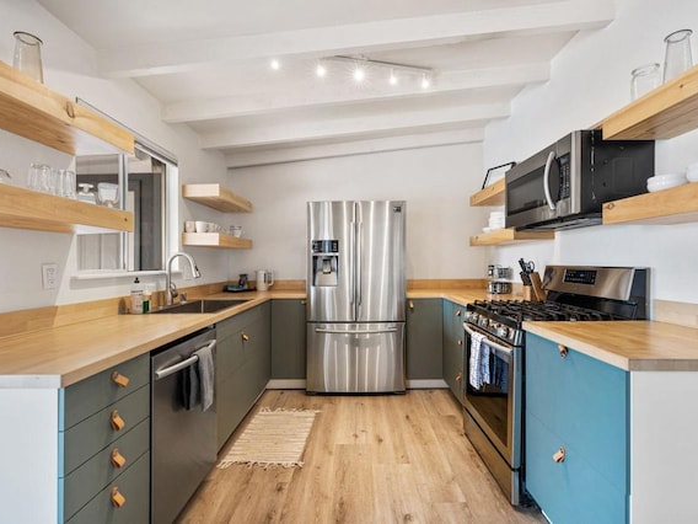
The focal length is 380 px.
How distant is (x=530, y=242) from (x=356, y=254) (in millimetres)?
1472

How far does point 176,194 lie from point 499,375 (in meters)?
2.72

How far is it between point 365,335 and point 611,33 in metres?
2.72

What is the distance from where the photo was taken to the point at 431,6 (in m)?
2.03

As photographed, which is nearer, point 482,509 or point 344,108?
point 482,509

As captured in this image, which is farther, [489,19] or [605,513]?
[489,19]

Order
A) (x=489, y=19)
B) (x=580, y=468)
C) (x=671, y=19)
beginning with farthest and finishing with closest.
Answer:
(x=489, y=19) → (x=671, y=19) → (x=580, y=468)

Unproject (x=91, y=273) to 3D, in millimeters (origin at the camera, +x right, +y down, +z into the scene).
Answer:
(-1402, 64, 2093)

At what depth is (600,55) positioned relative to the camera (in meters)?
2.20

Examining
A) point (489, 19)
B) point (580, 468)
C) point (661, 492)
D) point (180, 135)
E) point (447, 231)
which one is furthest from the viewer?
point (447, 231)

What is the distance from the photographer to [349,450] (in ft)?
8.21

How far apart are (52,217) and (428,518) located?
2.09 meters

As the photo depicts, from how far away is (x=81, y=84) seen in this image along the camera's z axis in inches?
81.0

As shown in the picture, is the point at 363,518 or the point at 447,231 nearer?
the point at 363,518

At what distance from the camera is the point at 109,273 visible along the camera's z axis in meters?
2.22

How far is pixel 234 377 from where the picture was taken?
262cm

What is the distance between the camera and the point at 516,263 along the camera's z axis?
11.1 feet

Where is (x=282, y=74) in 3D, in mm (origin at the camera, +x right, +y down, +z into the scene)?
(-467, -1310, 2669)

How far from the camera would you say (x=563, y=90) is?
2598mm

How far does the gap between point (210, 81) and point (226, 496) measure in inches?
103

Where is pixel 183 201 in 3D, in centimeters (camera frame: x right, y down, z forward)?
(-138, -51, 319)

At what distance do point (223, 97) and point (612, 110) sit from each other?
261 centimetres

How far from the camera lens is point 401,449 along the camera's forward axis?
2517 millimetres
